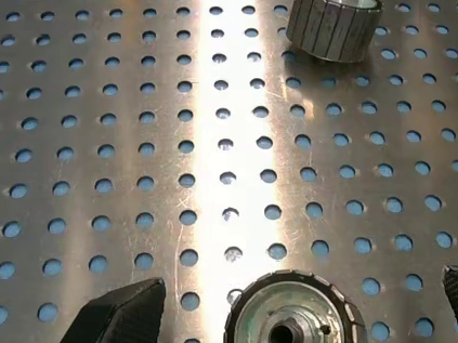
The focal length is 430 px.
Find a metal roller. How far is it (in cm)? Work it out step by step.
Pixel: (334, 17)
Edge pixels: (292, 9), (373, 29)
Apparent size = √((373 − 292)² + (29 − 9)²) = 83 px
Real size ≈ 3.4 cm
Distance = focal length × real size ÷ apparent size = 430 × 3.4 ÷ 83 = 17.6 cm
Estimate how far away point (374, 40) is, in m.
0.191
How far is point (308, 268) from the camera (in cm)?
14.0
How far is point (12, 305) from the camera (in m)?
0.132
